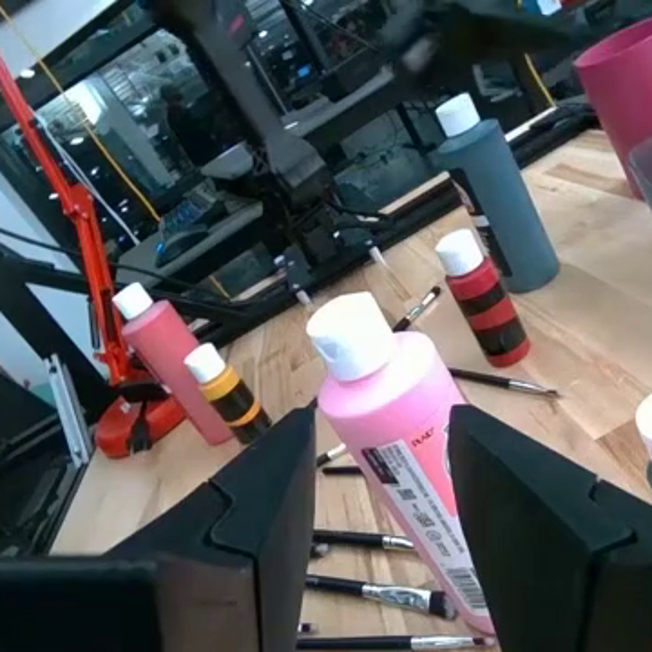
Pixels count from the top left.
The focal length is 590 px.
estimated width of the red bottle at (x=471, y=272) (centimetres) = 3
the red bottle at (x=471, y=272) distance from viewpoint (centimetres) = 39
